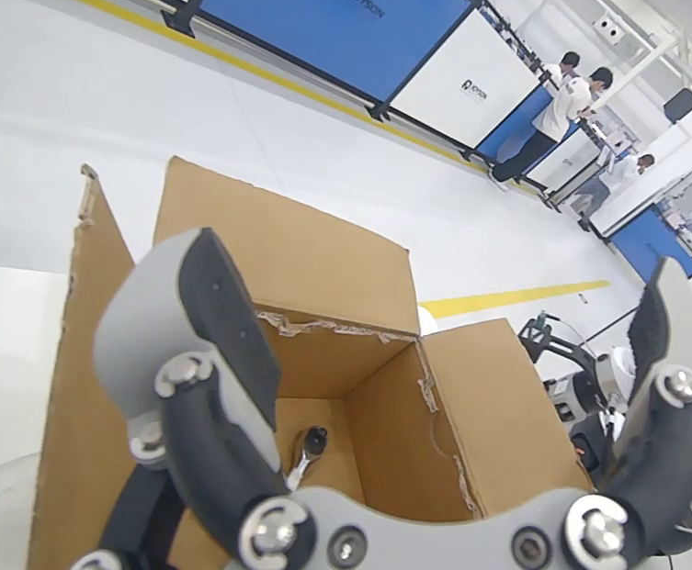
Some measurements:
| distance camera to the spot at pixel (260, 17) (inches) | 91.5 |
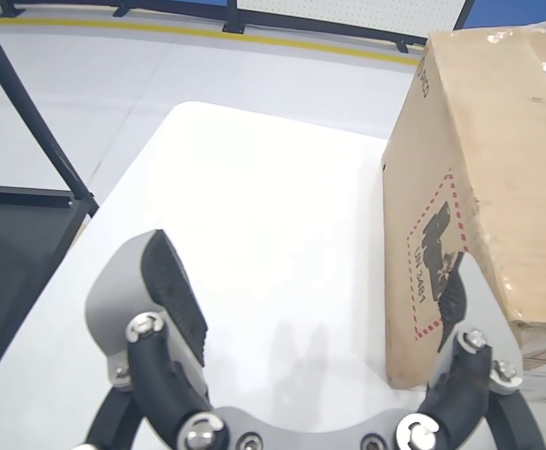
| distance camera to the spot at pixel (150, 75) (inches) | 65.6 |
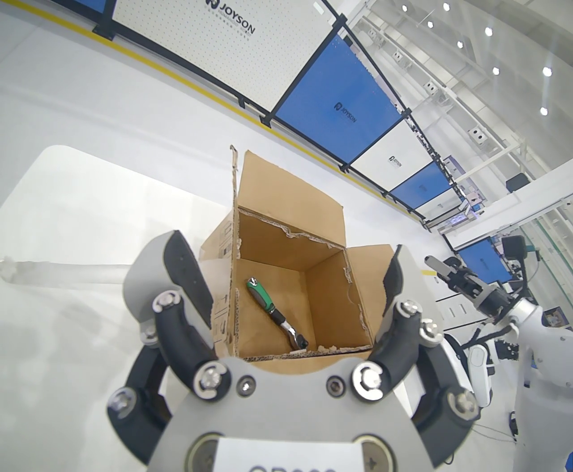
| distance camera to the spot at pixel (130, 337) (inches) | 12.1 |
